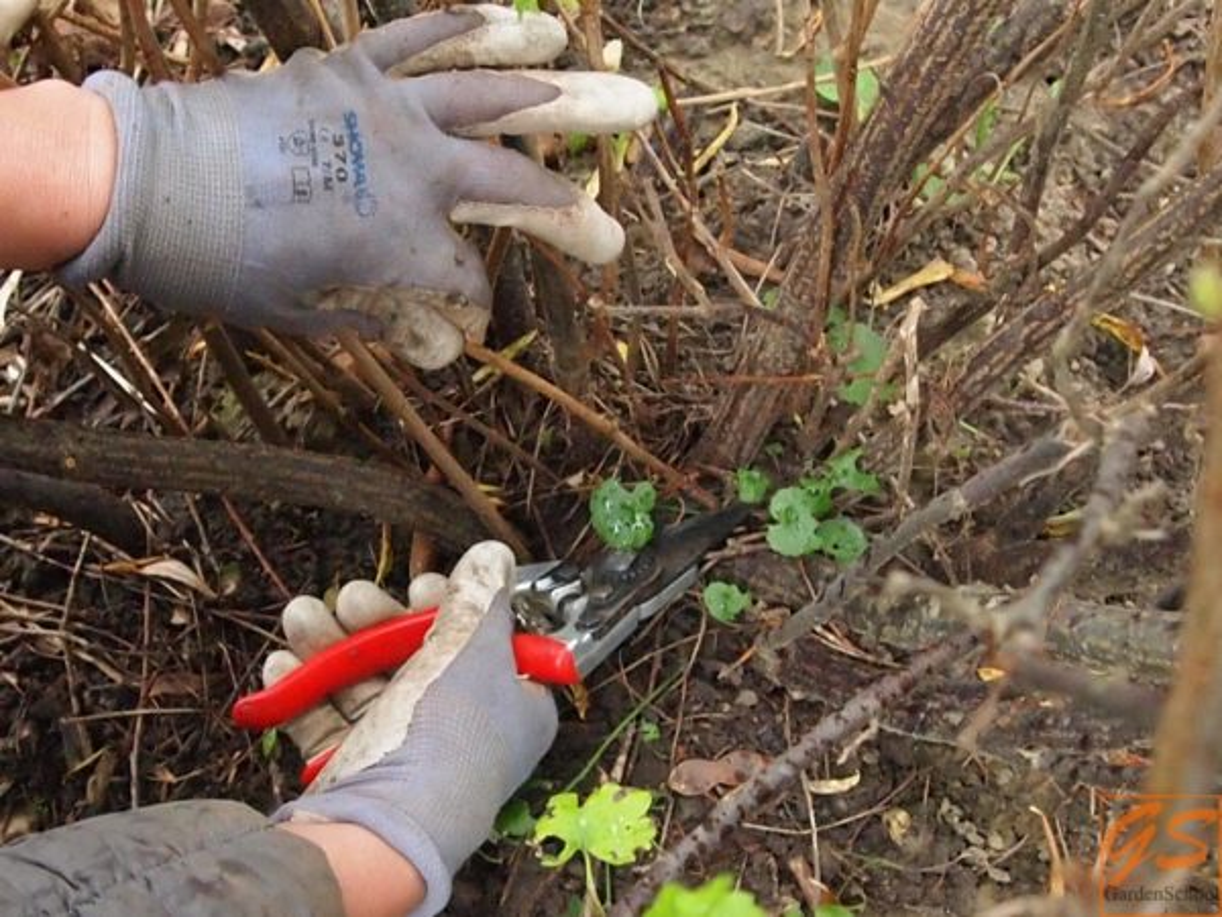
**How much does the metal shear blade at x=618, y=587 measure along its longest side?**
0.095 m

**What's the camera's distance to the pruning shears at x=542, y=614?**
0.798 m

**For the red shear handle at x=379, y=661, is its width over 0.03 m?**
no

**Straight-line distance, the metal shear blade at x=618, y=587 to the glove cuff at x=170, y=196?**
0.225 m

